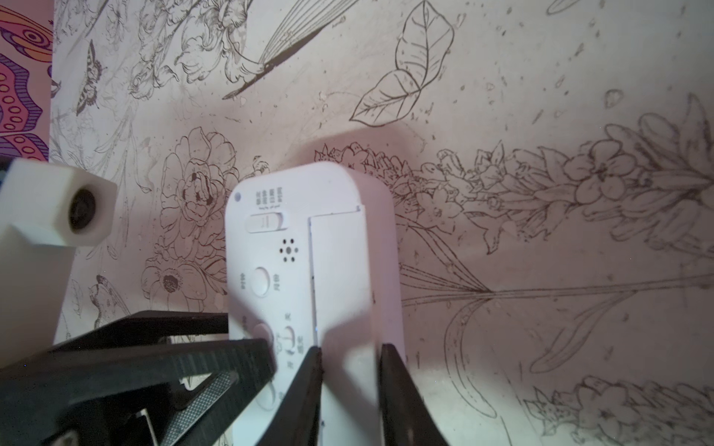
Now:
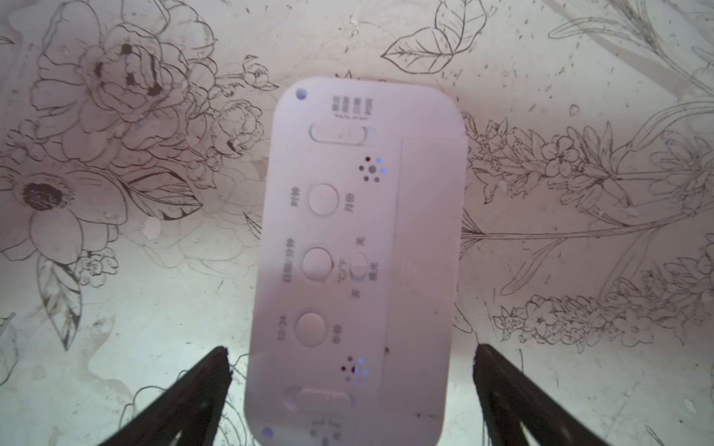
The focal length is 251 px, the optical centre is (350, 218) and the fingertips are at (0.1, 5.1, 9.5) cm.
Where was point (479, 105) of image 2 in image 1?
[461, 136]
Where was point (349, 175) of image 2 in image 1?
[273, 258]
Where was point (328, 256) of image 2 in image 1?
[269, 330]
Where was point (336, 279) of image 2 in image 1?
[276, 351]
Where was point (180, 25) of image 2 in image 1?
[216, 149]
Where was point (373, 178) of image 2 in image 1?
[290, 258]
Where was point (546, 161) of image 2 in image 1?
[575, 182]
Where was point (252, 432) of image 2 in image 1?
out of view
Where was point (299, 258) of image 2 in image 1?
[251, 332]
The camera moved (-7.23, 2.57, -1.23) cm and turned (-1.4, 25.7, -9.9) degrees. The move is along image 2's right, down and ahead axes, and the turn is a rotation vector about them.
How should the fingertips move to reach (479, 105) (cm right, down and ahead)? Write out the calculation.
In image 1: (461, 136)
Lens distortion: small
With the camera's turn undone = (461, 136) rotated by (1.4, -25.7, 9.9) degrees = (354, 147)
Disparity in x = 354 − 479 = -125 px
Pixels from centre = 354 − 350 = 4 px
Depth = (focal length × move right − pixels from centre × move ahead) / disparity = (251 × (-7.23) − 4 × (-1.23)) / (-125) = (-1814.73 − (-4.92)) / (-125) = -1809.81 / (-125) = 14.5 cm
Right of the camera ≈ 7.4 cm
Down from the camera ≈ -6.1 cm
From the fingertips = (right, down, depth) − fingertips = (7.4, -6.1, 14.5) − (0.1, 5.1, 9.5) = (7.3, -11.2, 5.0) cm
Between the fingers? no
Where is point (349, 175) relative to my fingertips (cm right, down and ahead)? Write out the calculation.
In image 1: (273, 258)
Lens distortion: small
With the camera's turn undone = (273, 258) rotated by (1.4, -25.7, 9.9) degrees = (111, 233)
Disparity in x = 111 − 349 = -238 px
Pixels from centre = 111 − 350 = -239 px
Depth = (focal length × move right − pixels from centre × move ahead) / disparity = (251 × (-7.23) − (-239) × (-1.23)) / (-238) = (-1814.73 − 293.97) / (-238) = -2108.7 / (-238) = 8.9 cm
Right of the camera = (x − centre x) × depth / focal length = (349 − 350) × 8.9 / 251 = 0.0 cm
Down from the camera = (y − centre y) × depth / focal length = (175 − 218) × 8.9 / 251 = -1.5 cm
From the fingertips = (right, down, depth) − fingertips = (0.0, -1.5, 8.9) − (0.1, 5.1, 9.5) = (-0.1, -6.6, -0.6) cm
Between the fingers? no
